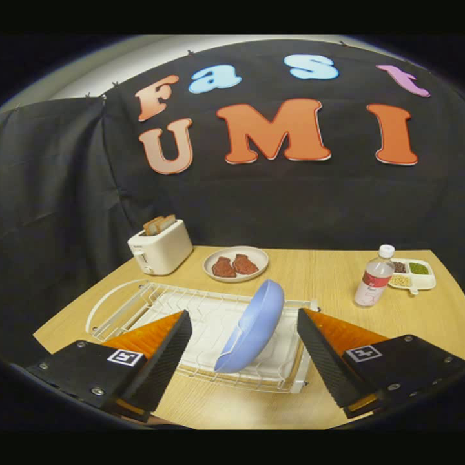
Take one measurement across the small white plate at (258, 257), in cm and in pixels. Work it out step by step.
Real size: about 19.7 cm
Opposite edges: (203, 267), (269, 261)
Size in the image = sqrt((269 - 203)^2 + (267 - 261)^2) = 66 px
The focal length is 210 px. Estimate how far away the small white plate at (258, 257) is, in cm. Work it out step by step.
Depth = focal length * real size / size in the image = 210 * 19.7 / 66 = 62.7 cm
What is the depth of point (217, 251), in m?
0.679
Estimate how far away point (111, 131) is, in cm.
76.5
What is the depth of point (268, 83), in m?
0.463
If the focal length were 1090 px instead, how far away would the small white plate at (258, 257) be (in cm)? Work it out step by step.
Depth = focal length * real size / size in the image = 1090 * 19.7 / 66 = 325.3 cm
